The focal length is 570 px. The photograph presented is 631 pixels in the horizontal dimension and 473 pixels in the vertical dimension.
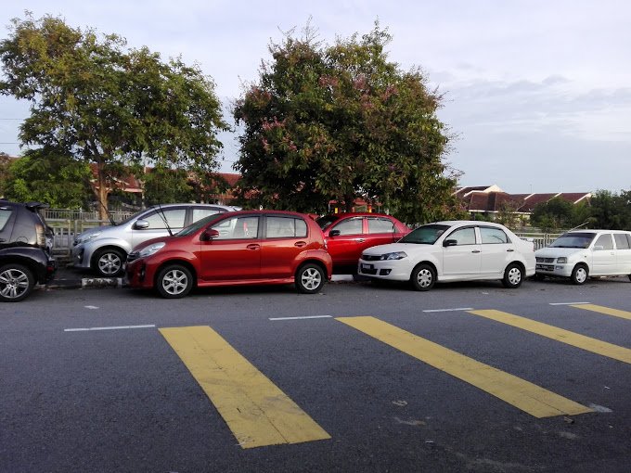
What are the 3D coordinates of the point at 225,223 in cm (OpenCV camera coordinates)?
(-167, -25, 1073)

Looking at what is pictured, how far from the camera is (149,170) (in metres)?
21.5

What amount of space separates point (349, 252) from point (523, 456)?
34.1ft

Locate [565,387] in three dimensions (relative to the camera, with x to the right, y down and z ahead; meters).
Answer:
(2.43, 1.46, 5.57)

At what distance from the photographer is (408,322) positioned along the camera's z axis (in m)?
8.71

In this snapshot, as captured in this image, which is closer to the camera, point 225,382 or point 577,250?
point 225,382

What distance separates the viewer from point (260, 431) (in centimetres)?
427

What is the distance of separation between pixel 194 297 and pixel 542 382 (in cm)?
664

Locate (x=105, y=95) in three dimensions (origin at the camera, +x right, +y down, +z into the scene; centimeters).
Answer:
(-684, -461, 1867)

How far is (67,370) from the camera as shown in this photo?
5.60 meters

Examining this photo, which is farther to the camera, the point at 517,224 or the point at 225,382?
the point at 517,224

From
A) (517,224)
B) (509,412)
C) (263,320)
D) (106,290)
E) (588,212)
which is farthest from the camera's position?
(588,212)

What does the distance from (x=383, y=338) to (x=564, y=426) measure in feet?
10.3

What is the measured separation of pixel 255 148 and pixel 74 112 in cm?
722

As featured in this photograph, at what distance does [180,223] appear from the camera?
43.4ft

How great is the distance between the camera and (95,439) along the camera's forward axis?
4.02 m

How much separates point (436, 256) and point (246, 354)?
698 centimetres

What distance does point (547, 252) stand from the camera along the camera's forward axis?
614 inches

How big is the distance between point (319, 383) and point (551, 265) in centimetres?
1154

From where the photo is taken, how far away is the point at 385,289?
12.6m

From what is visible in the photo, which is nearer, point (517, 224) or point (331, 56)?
point (331, 56)

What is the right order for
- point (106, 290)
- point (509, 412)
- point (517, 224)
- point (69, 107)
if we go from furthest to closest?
point (517, 224), point (69, 107), point (106, 290), point (509, 412)

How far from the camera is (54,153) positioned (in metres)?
20.1
